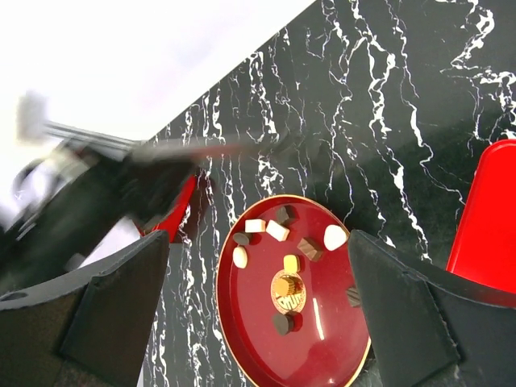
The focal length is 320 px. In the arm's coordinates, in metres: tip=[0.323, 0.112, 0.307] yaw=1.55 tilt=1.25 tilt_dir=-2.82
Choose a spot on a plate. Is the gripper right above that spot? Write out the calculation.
Plate: pixel (325, 350)
Going straight down, the gripper lands at: (446, 256)
Error right in the image ≈ -0.168 m
Error up in the image ≈ -0.122 m
Image right, in the arm's axes = (cos(yaw), sin(yaw)) = (cos(1.55), sin(1.55)) = (0.021, 1.000)
Image up, in the arm's axes = (-sin(yaw), cos(yaw)) = (-1.000, 0.021)
Move = error right × image right + error up × image up = -0.168 × (0.021, 1.000) + (-0.122) × (-1.000, 0.021) = (0.118, -0.171) m
New position = tip + move = (0.323, 0.112) + (0.118, -0.171) = (0.441, -0.059) m
Distance to move = √(0.118² + (-0.171)²) = 0.208 m
Lined up (within 0.02 m)? 0.208 ≥ 0.02, so no
